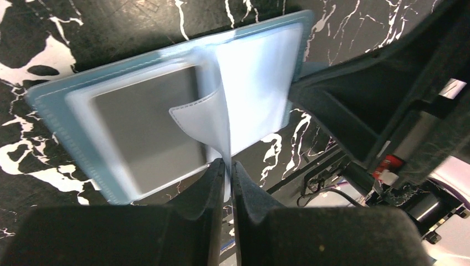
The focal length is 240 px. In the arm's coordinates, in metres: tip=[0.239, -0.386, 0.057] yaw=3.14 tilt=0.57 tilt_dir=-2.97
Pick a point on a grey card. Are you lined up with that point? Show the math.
Grey card: pixel (141, 133)
Going straight down, the gripper lands at: (207, 138)
Offset right in the image ≈ -0.039 m
Offset up in the image ≈ 0.022 m
Image right, in the arm's axes = (cos(yaw), sin(yaw)) = (cos(3.14), sin(3.14)) = (-1.000, 0.002)
Image up, in the arm's axes = (-sin(yaw), cos(yaw)) = (-0.002, -1.000)
Move = offset right × image right + offset up × image up = -0.039 × (-1.000, 0.002) + 0.022 × (-0.002, -1.000) = (0.039, -0.022) m
New position = tip + move = (0.239, -0.386) + (0.039, -0.022) = (0.278, -0.408) m
Length of the move = √(0.039² + (-0.022)²) = 0.045 m
Lined up (within 0.02 m)? 0.045 ≥ 0.02, so no
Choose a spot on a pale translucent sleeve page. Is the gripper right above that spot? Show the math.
Pale translucent sleeve page: pixel (214, 119)
Going straight down, the gripper lands at: (207, 138)
Offset right in the image ≈ 0.006 m
Offset up in the image ≈ 0.015 m
Image right, in the arm's axes = (cos(yaw), sin(yaw)) = (cos(3.14), sin(3.14)) = (-1.000, 0.002)
Image up, in the arm's axes = (-sin(yaw), cos(yaw)) = (-0.002, -1.000)
Move = offset right × image right + offset up × image up = 0.006 × (-1.000, 0.002) + 0.015 × (-0.002, -1.000) = (-0.006, -0.015) m
New position = tip + move = (0.239, -0.386) + (-0.006, -0.015) = (0.233, -0.401) m
Length of the move = √((-0.006)² + (-0.015)²) = 0.016 m
Lined up (within 0.02 m)? 0.016 < 0.02, so yes
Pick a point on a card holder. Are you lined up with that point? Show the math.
Card holder: pixel (67, 119)
Going straight down, the gripper lands at: (207, 138)
Offset right in the image ≈ -0.068 m
Offset up in the image ≈ 0.046 m
Image right, in the arm's axes = (cos(yaw), sin(yaw)) = (cos(3.14), sin(3.14)) = (-1.000, 0.002)
Image up, in the arm's axes = (-sin(yaw), cos(yaw)) = (-0.002, -1.000)
Move = offset right × image right + offset up × image up = -0.068 × (-1.000, 0.002) + 0.046 × (-0.002, -1.000) = (0.068, -0.046) m
New position = tip + move = (0.239, -0.386) + (0.068, -0.046) = (0.307, -0.432) m
Length of the move = √(0.068² + (-0.046)²) = 0.082 m
Lined up (within 0.02 m)? 0.082 ≥ 0.02, so no
